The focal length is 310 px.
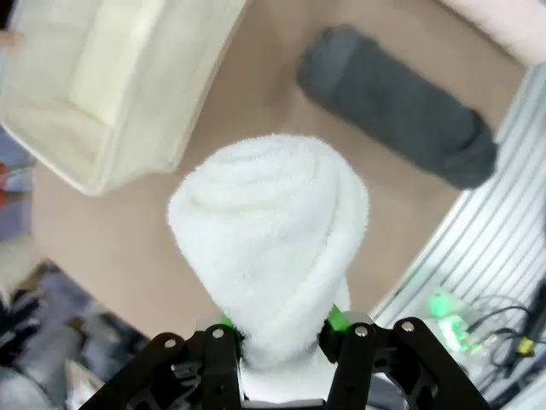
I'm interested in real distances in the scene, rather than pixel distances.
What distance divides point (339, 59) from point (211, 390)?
25.3 cm

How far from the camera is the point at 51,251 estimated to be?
19.58 inches

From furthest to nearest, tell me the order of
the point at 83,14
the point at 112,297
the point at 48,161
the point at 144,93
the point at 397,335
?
1. the point at 112,297
2. the point at 83,14
3. the point at 48,161
4. the point at 144,93
5. the point at 397,335

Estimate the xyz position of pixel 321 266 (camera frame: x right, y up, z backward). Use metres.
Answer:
(0.017, -0.020, -0.108)

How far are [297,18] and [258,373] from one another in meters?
0.328

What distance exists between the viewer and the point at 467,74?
0.270 metres

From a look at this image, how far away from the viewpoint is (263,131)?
1.118 feet

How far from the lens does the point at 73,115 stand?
1.178 feet

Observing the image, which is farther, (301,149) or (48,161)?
(48,161)

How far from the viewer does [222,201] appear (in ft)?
0.348

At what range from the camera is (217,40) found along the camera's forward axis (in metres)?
0.289

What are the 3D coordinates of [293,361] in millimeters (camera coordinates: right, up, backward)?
(9, -67, -126)

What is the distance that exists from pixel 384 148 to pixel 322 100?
9.9cm

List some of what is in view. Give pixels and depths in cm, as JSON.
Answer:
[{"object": "white towel", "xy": [269, 248], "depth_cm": 10.0}]

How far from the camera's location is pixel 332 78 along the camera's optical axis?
9.68 inches

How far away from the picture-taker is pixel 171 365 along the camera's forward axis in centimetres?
9.4

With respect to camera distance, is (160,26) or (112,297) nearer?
(160,26)

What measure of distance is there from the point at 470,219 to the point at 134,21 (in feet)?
1.931
